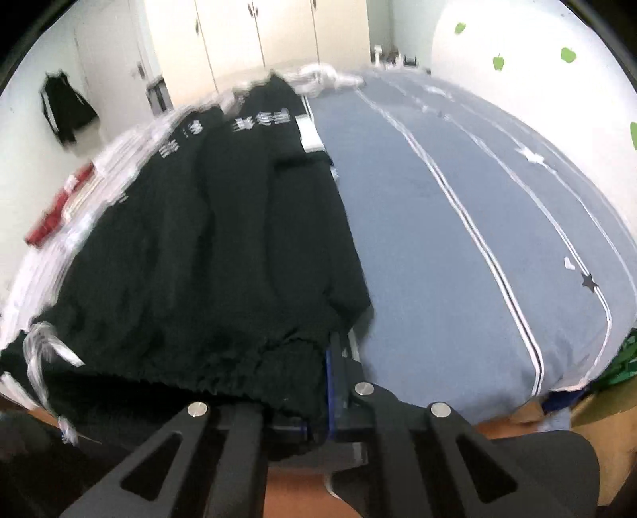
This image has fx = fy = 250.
How far does the camera sit from the bed at (458, 247)? Give it in centimetres.
roughly 21.9 centimeters
please estimate depth for pixel (461, 408)
Give it in centimetres.
roughly 13.8 centimeters
Checking: how far is the bed at (458, 247) from pixel (287, 69)? Give it in centimetres.
roughly 194.3 centimeters
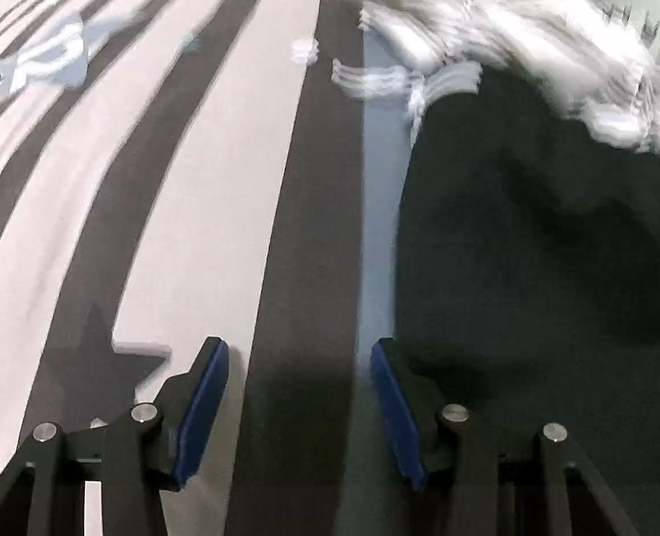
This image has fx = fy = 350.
How far does the camera sit from pixel (247, 55)? Give it in centimetres.
roughly 22.5 centimeters
please estimate depth for pixel (511, 260)
Give it in centimetres.
roughly 14.1 centimeters
Checking: how far is pixel (247, 55) from pixel (511, 260)? Give it in centimetres.
roughly 22.8 centimeters
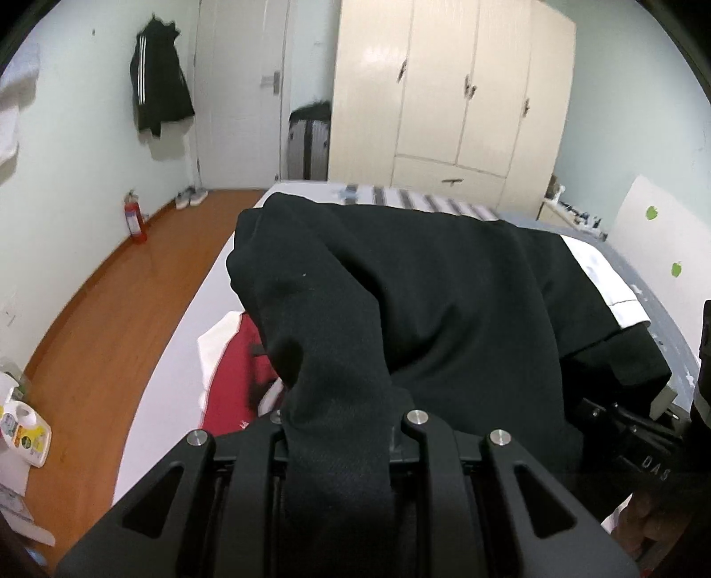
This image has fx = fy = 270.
How far does the camera sit from the bed at (177, 355)? Give it in centimetres.
roughly 39.9 centimeters
please estimate depth for the suitcase at (308, 138)
Give it in centimetres.
roughly 156.9 centimeters
Checking: how far is the bed at (177, 355) from the cream wardrobe at (453, 98)? Give it in centimetres.
roughly 179.4 centimeters
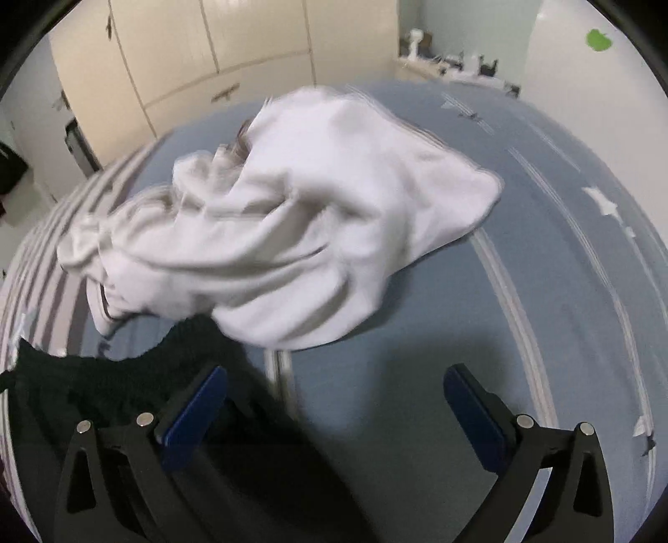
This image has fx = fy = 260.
How far does the camera sit from pixel (475, 324)? Give it in centimetres.
roughly 15.8 centimeters
please estimate depth for pixel (516, 199)
Give it in centimetres.
roughly 21.6 centimeters
Checking: how far is pixel (475, 324) from pixel (404, 468)? Give it in centimetres.
roughly 10.5 centimeters
